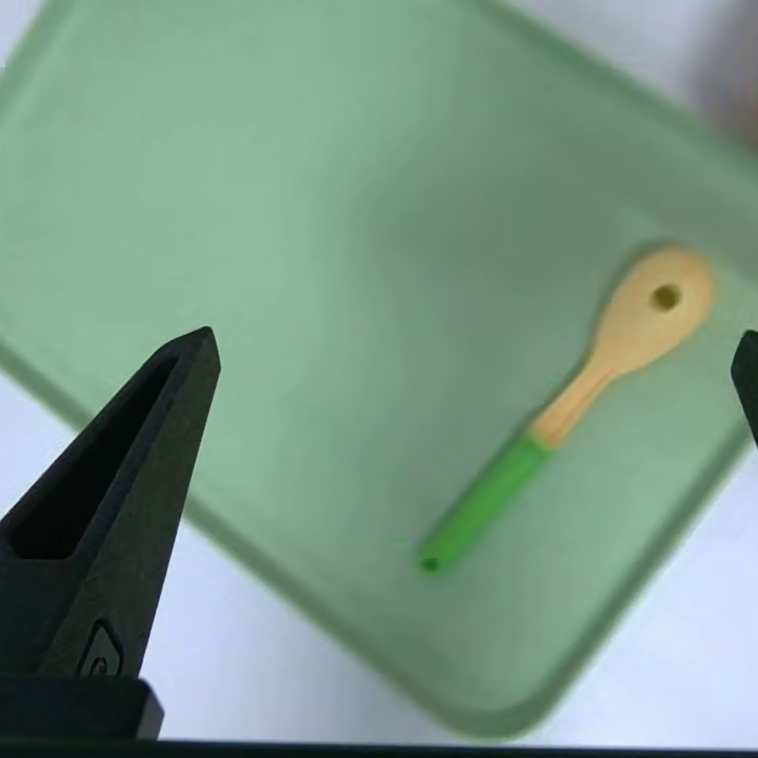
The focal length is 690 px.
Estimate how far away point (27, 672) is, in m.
0.061
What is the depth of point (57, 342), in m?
0.334
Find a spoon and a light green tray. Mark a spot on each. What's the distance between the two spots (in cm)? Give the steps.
Spoon: at (659, 306), depth ≈ 27.7 cm
Light green tray: at (355, 180), depth ≈ 31.4 cm
Offset in the image plane ≈ 14.1 cm
Depth offset = 31.4 − 27.7 = 3.7 cm
Distance = √(offset in the image plane² + depth offset²) = √(14.1² + 3.7²) = 14.6 cm
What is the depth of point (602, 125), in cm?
29.7
